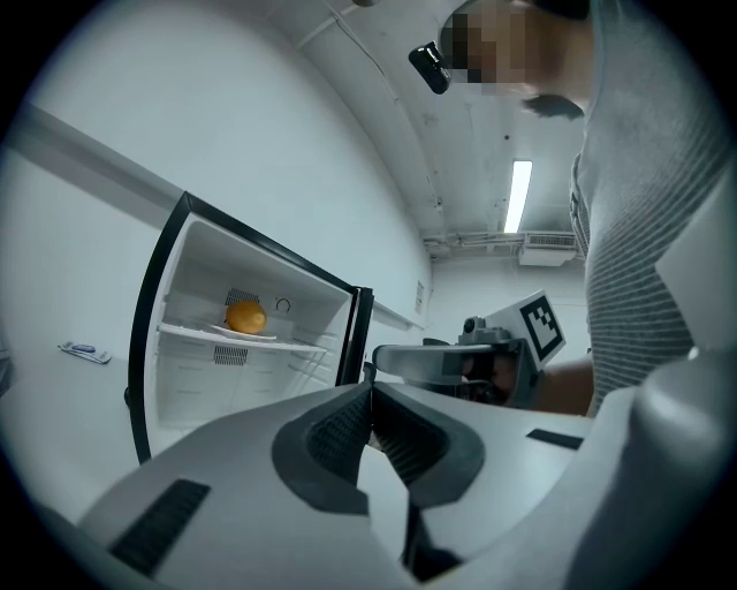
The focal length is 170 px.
* **the surface at (348, 242)/the surface at (484, 297) closer to camera:** surface at (348, 242)
* **viewer distance to the surface at (425, 261) (metres):** 2.42
* **the surface at (282, 371) camera range (metres):** 0.48
* **camera-to-surface at (479, 266) distance (metres):** 2.32
